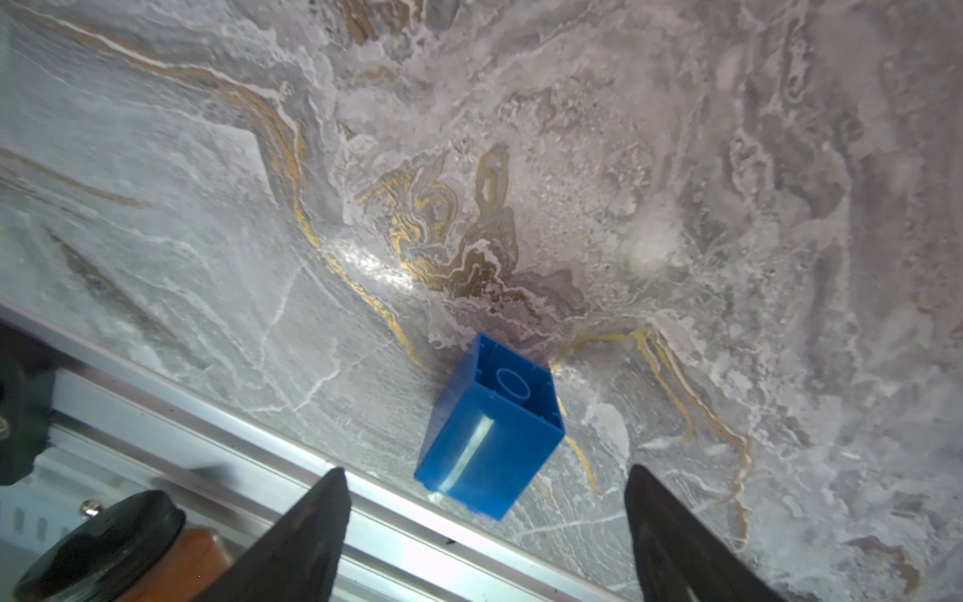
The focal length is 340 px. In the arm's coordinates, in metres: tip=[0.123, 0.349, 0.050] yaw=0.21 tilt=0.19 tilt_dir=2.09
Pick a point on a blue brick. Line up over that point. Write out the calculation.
Blue brick: at (489, 437)
Spot straight below the gripper: (485, 468)
Offset right in the picture ≈ 0.001 m
Offset up in the picture ≈ 0.010 m
Picture right, in the arm's axes = (cos(yaw), sin(yaw)) = (cos(0.21), sin(0.21)) = (0.978, 0.208)
Picture up, in the arm's axes = (-sin(yaw), cos(yaw)) = (-0.208, 0.978)
Move = offset right × picture right + offset up × picture up = 0.001 × (0.978, 0.208) + 0.010 × (-0.208, 0.978) = (-0.001, 0.010) m
New position = tip + move = (0.123, 0.349) + (-0.001, 0.010) = (0.122, 0.359) m
Length of the move = √((-0.001)² + 0.010²) = 0.010 m
Lined up before moving (within 0.02 m)? 0.010 < 0.02, so yes
